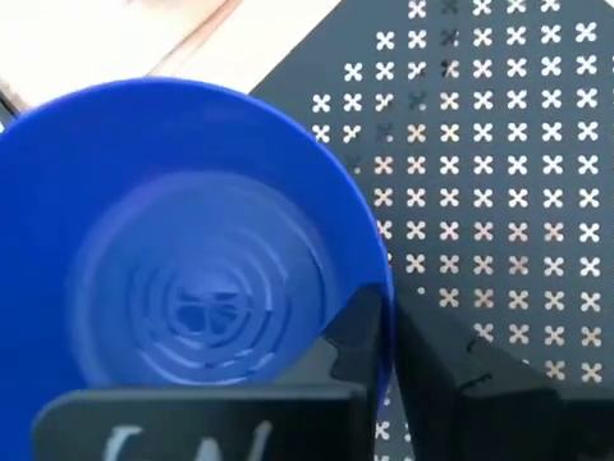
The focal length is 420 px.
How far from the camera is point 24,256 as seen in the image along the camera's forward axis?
132 mm

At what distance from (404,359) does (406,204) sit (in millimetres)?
66

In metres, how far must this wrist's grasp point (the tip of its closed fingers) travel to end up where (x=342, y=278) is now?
0.026

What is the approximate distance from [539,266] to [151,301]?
13.1 cm

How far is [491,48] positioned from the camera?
136 millimetres

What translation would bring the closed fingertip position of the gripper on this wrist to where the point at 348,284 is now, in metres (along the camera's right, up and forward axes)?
(-0.009, 0.003, 0.020)

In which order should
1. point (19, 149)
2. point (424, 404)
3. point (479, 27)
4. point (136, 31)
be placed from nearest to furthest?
point (424, 404) < point (19, 149) < point (479, 27) < point (136, 31)

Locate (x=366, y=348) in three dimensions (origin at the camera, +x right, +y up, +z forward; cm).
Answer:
(1.0, -2.0, 6.9)

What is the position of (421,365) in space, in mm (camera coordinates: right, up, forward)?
(21, -25, 74)

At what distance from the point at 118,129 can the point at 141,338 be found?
0.226 ft

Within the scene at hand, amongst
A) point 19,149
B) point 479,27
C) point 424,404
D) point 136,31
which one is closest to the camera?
point 424,404

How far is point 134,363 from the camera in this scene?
0.476 feet

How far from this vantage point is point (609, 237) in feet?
0.411

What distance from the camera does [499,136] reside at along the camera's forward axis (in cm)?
13.5

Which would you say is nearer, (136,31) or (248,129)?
(248,129)

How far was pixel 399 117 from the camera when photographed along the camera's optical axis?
0.143m

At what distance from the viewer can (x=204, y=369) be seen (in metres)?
0.144

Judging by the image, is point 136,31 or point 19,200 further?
point 136,31

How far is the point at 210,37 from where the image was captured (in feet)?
1.002

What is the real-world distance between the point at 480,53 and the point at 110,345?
0.524 feet

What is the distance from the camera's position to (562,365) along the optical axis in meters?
0.126

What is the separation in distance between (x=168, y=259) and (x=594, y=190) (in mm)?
144

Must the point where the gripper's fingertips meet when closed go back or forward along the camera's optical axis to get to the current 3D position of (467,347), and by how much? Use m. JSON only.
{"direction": "back", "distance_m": 0.041}

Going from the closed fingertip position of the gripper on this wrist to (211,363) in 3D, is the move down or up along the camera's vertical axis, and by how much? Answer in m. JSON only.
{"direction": "down", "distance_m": 0.025}

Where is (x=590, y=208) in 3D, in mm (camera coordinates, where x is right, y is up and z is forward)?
(94, 7, 127)
